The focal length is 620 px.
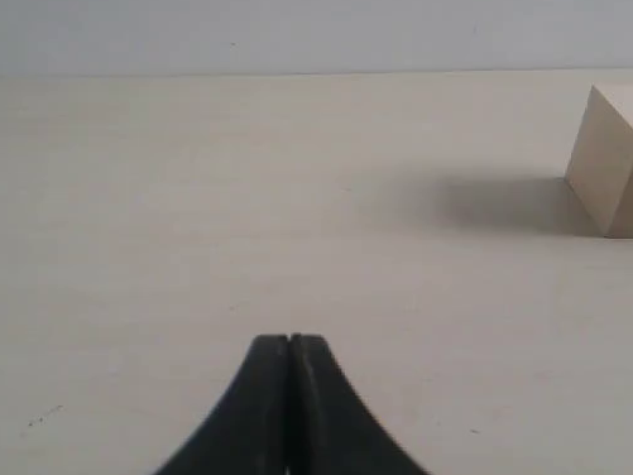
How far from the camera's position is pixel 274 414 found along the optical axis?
88 mm

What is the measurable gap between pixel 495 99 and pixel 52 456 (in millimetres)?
504

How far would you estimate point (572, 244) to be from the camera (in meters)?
0.43

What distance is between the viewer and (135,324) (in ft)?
1.17

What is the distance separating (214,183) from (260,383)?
0.40 metres

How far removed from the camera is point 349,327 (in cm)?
36.2

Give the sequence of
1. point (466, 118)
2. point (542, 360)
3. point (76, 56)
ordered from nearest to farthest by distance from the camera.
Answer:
point (542, 360) → point (466, 118) → point (76, 56)

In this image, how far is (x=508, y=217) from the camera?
0.46m

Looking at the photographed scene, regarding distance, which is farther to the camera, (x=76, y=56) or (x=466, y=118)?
(x=76, y=56)

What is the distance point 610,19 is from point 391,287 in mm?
446

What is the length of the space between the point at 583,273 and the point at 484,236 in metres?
0.07

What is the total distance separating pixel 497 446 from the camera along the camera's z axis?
12.02 inches

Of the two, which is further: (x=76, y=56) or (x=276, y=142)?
(x=76, y=56)

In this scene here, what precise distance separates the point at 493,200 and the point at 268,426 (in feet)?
1.37

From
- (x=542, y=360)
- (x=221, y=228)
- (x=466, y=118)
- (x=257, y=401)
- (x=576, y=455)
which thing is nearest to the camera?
(x=257, y=401)

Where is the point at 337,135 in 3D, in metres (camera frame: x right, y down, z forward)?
(0.019, -0.090, 0.550)

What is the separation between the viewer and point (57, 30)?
609mm

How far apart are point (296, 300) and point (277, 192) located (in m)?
0.12

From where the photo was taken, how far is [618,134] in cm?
42.4

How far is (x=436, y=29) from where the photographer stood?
25.31 inches

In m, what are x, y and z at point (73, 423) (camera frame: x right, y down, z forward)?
(-0.119, 0.091, 0.304)

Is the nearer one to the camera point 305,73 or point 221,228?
point 221,228

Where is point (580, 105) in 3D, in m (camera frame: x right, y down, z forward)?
(0.253, -0.127, 0.610)
